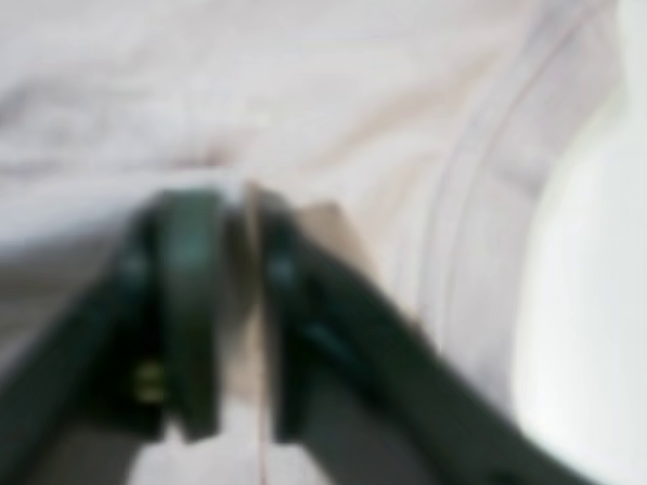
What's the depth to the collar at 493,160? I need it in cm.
19.1
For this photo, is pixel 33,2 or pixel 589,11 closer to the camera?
pixel 33,2
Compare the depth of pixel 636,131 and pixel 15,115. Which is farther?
pixel 636,131
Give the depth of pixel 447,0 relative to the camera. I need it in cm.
19.2
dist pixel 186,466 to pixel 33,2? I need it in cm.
13.9
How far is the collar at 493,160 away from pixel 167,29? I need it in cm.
10.5
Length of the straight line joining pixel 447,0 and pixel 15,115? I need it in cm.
13.1
